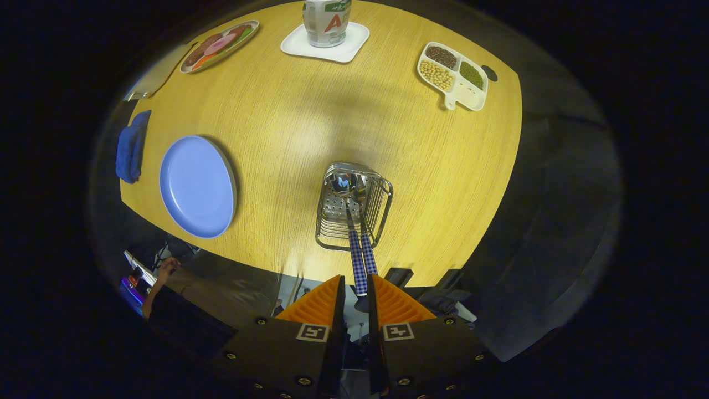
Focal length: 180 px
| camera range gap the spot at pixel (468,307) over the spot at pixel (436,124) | 32.4 cm |
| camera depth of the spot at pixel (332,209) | 28.5 cm |
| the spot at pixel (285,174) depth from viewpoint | 26.1 cm |
